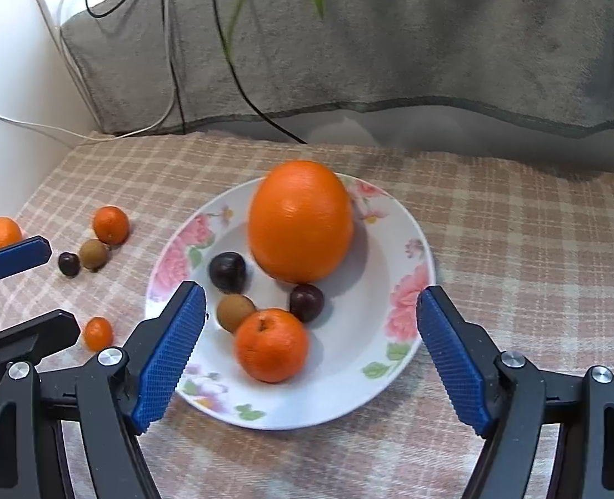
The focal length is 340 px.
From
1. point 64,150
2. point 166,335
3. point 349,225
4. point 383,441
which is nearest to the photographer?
point 166,335

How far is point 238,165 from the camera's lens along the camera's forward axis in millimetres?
328

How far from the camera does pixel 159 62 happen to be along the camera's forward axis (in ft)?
1.080

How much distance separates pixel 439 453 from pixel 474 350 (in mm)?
111

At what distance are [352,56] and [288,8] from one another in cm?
7.1

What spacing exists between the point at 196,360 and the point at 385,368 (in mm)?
107

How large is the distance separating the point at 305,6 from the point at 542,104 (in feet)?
0.672

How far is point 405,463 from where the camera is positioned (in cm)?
14.9

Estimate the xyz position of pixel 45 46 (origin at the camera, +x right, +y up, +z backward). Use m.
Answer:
(-0.406, 0.289, -0.337)

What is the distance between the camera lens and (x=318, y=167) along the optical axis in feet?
0.652

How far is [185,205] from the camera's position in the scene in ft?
1.007

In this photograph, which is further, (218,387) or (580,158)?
(580,158)

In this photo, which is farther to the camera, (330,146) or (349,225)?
(330,146)

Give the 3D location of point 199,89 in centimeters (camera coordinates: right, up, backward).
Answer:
(-12.4, 17.8, -34.5)

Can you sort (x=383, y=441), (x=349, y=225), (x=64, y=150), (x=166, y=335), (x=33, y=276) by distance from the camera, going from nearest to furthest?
(x=166, y=335) → (x=383, y=441) → (x=349, y=225) → (x=33, y=276) → (x=64, y=150)

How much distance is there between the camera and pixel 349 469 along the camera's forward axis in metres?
0.153

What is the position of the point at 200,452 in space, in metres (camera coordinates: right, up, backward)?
(-0.061, -0.122, -0.170)

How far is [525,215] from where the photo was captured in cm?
22.2

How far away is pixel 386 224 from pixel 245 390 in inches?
5.15

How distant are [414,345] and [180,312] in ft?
0.365

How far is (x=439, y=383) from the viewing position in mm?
172

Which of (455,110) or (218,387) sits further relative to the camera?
(455,110)

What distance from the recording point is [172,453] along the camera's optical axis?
0.170m
